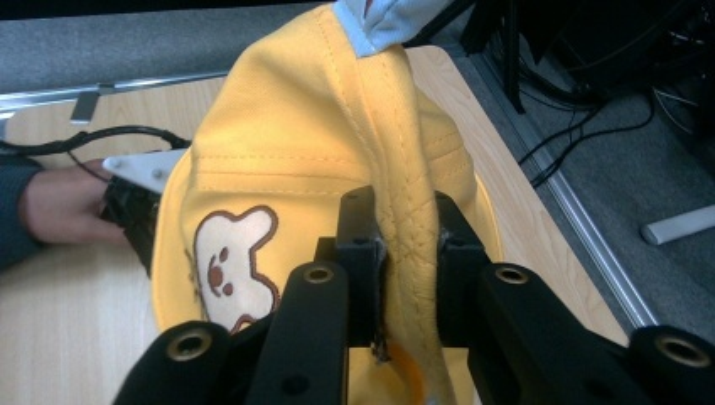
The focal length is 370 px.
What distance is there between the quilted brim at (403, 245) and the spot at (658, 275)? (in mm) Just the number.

1465

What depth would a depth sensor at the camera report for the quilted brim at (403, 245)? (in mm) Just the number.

82

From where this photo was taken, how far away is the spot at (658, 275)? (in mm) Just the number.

1168

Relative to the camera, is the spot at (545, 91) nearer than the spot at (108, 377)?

no

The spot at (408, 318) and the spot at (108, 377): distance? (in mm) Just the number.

363

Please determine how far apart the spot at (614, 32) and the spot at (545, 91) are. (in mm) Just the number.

358

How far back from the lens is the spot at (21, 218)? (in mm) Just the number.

301

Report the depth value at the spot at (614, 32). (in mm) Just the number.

1123

